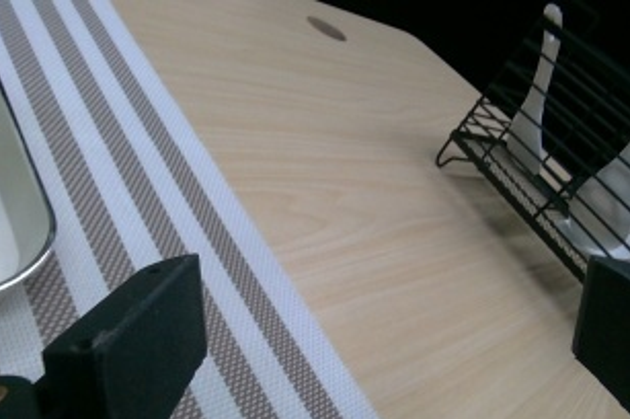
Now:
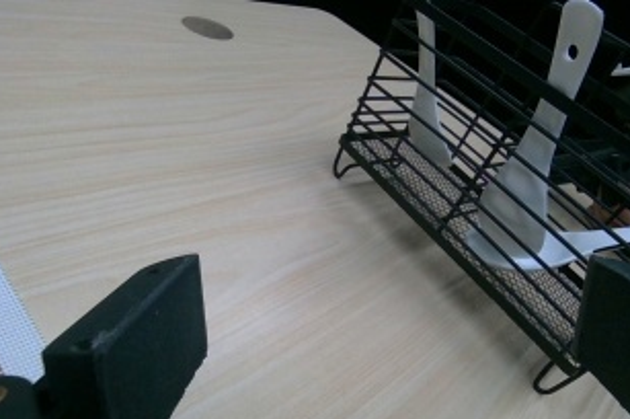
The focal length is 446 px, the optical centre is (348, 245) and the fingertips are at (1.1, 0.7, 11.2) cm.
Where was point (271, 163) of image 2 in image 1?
[388, 143]
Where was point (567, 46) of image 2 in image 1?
out of view
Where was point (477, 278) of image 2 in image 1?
[565, 260]
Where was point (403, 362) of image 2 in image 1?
[497, 314]
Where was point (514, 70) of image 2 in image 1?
[627, 85]
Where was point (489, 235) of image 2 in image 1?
[584, 224]
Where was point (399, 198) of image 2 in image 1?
[499, 186]
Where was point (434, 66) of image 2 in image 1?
[550, 76]
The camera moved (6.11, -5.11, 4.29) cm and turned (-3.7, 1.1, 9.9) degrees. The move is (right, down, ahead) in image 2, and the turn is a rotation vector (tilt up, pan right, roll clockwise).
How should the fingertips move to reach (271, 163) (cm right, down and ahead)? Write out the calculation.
In image 1: (388, 143)
Lens distortion: small
Without the rotation = (388, 143) rotated by (3.7, -1.1, -9.9) degrees = (359, 108)
Disparity in x = 359 - 271 = 88 px
Pixels from centre = 359 - 348 = 11 px
Depth = (focal length × move right - pixels from centre × move ahead) / disparity = (446 × 6.11 - 11 × 4.29) / 88 = (2725.06 - 47.19) / 88 = 2677.87 / 88 = 30.4 cm
Right of the camera = (x - centre x) × depth / focal length = (271 - 348) × 30.4 / 446 = -5.2 cm
Down from the camera = (y - centre y) × depth / focal length = (163 - 245) × 30.4 / 446 = -5.6 cm
Offset = (right, down, depth) - fingertips = (-5.2, -5.6, 30.4) - (1.1, 0.7, 11.2) = (-6.3, -6.3, 19.2) cm
Between the fingers? no
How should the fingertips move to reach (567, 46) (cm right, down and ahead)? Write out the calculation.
In image 1: out of view, so can't triangulate
Estimated depth ≈ 18.4 cm
Right of the camera = (x - centre x) × depth / focal length = (567 - 348) × 18.4 / 446 = 9.0 cm
Down from the camera = (y - centre y) × depth / focal length = (46 - 245) × 18.4 / 446 = -8.2 cm
Offset = (right, down, depth) - fingertips = (9.0, -8.2, 18.4) - (1.1, 0.7, 11.2) = (7.9, -8.9, 7.2) cm
Between the fingers? no
